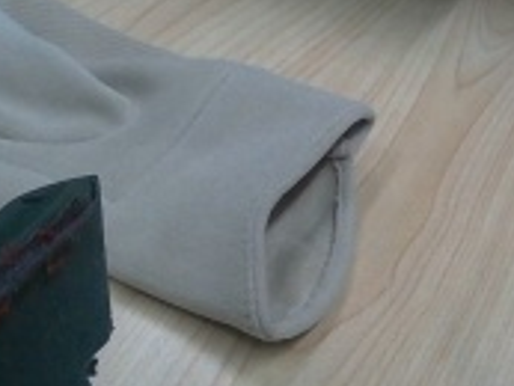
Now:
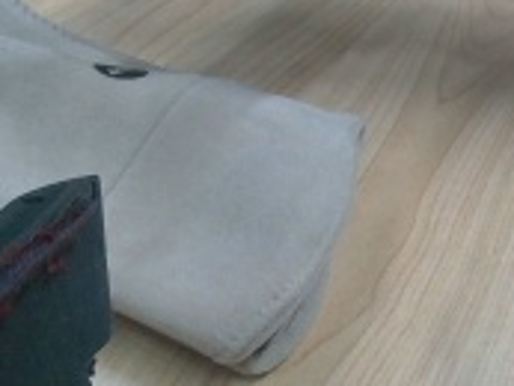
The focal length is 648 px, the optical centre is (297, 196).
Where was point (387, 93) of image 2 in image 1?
[405, 78]
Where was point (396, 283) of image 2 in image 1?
[416, 265]
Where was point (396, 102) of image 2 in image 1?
[414, 87]
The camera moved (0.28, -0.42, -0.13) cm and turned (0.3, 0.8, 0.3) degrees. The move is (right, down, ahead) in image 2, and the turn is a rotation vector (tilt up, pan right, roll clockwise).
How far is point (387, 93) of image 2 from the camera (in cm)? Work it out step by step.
Match in image 1: (405, 78)
Lens distortion: small
Corrected for the turn = (405, 78) rotated by (-0.3, -0.8, -0.3) degrees = (395, 81)
Disparity in y = 81 − 93 = -12 px
Pixels from centre = 81 − 196 = -115 px
Depth = (focal length × move down − pixels from centre × move ahead) ÷ disparity = (648 × (-0.42) − (-115) × (-0.13)) ÷ (-12) = (-272.16 − 14.95) ÷ (-12) = -287.11 ÷ (-12) = 23.9 cm
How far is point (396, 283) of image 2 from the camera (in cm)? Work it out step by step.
Match in image 1: (416, 265)
Lens distortion: small
Corrected for the turn = (416, 265) rotated by (-0.3, -0.8, -0.3) degrees = (407, 268)
Disparity in y = 268 − 283 = -15 px
Pixels from centre = 268 − 196 = 72 px
Depth = (focal length × move down − pixels from centre × move ahead) ÷ disparity = (648 × (-0.42) − 72 × (-0.13)) ÷ (-15) = (-272.16 − (-9.36)) ÷ (-15) = -262.8 ÷ (-15) = 17.5 cm
